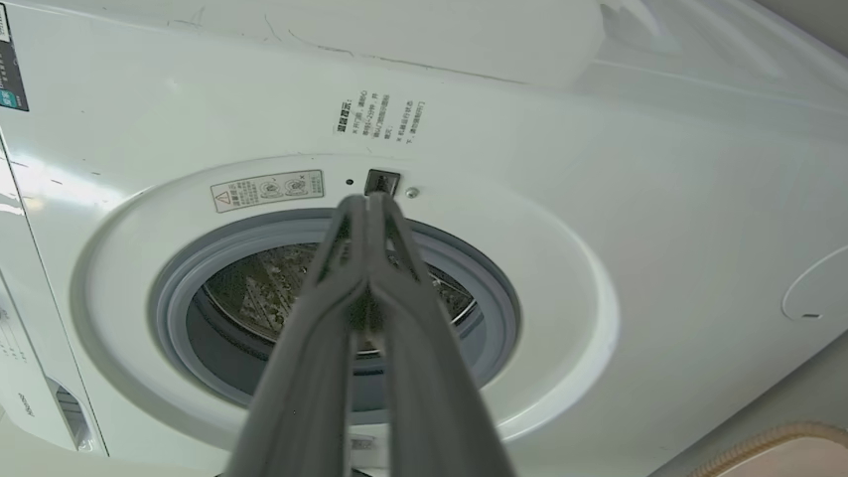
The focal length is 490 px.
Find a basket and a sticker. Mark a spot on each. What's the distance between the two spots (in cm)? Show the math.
Basket: pixel (789, 473), depth: about 38.7 cm
Sticker: pixel (291, 185), depth: about 34.2 cm
Difference across the image: about 47.3 cm
Depth difference = 38.7 - 34.2 = 4.5 cm
Total distance = sqrt(difference across the image^2 + depth difference^2) = sqrt(47.3^2 + 4.5^2) = 47.5 cm
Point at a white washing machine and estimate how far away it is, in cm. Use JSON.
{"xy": [150, 49], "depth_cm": 25.9}
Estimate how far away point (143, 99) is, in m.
0.278
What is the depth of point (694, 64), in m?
0.361
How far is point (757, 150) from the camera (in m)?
0.299
